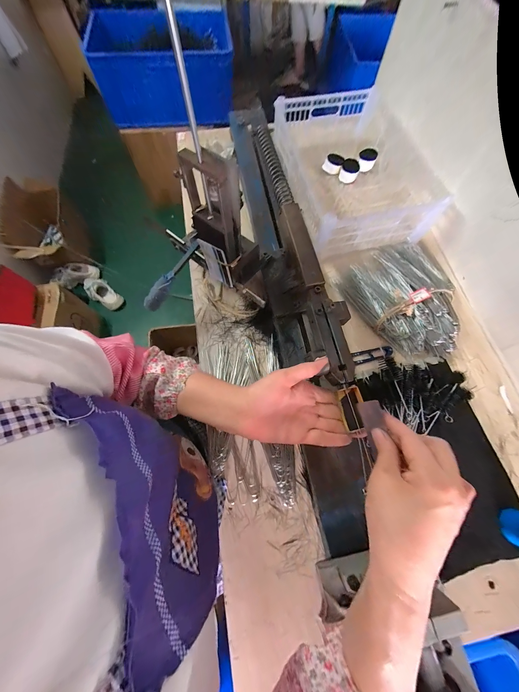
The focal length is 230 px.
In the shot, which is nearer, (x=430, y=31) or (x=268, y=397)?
(x=268, y=397)

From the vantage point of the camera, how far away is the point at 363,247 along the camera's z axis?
0.54 meters

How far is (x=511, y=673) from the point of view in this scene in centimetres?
37.5

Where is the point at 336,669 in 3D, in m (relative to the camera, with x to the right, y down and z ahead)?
(0.060, 0.253, 0.181)

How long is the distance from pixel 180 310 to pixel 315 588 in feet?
5.08

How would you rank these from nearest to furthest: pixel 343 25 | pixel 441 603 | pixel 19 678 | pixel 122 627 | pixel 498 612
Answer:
pixel 19 678, pixel 122 627, pixel 441 603, pixel 498 612, pixel 343 25

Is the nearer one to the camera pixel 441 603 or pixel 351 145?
pixel 441 603

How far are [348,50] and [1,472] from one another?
1.93 m

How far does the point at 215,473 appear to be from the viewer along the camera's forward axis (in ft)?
1.27

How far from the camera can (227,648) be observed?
1.081ft

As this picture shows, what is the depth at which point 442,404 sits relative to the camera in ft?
1.37

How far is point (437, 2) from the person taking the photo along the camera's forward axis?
1.379 ft

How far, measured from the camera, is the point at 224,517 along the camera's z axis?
0.38m

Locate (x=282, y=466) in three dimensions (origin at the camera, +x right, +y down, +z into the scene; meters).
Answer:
(0.040, 0.205, 0.394)

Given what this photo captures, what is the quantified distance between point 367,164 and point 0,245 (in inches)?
63.45

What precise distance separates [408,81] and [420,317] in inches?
20.06

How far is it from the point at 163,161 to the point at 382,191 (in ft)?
2.74

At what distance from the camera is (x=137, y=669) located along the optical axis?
14.1cm

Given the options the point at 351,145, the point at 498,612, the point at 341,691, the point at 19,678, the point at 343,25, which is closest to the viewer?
the point at 19,678

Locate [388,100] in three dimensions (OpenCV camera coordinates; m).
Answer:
(0.301, -0.573, 0.542)

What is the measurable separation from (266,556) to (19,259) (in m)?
1.66

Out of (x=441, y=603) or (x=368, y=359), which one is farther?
(x=368, y=359)

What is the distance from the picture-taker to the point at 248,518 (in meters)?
0.38
